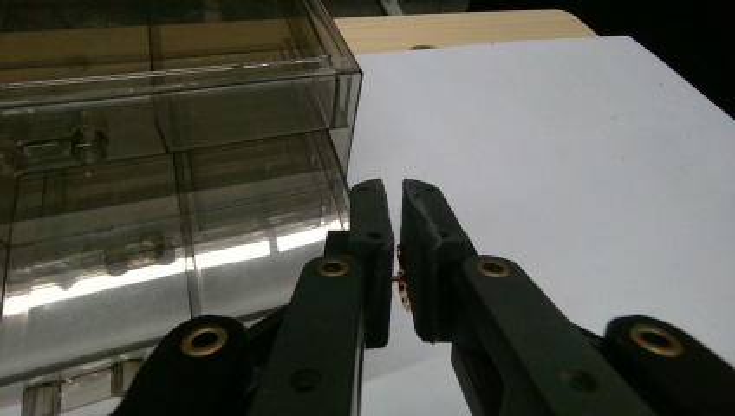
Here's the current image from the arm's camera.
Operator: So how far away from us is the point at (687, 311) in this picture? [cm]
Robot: Approximately 23.1 centimetres.
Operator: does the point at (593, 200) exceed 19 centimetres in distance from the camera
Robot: Yes.
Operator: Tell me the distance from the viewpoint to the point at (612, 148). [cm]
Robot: Approximately 31.1 centimetres.
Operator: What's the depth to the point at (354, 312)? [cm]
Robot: Approximately 6.3 centimetres.
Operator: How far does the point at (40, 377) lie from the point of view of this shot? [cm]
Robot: Approximately 16.3 centimetres.
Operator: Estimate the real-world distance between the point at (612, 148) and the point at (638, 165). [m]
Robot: Approximately 0.024 metres.
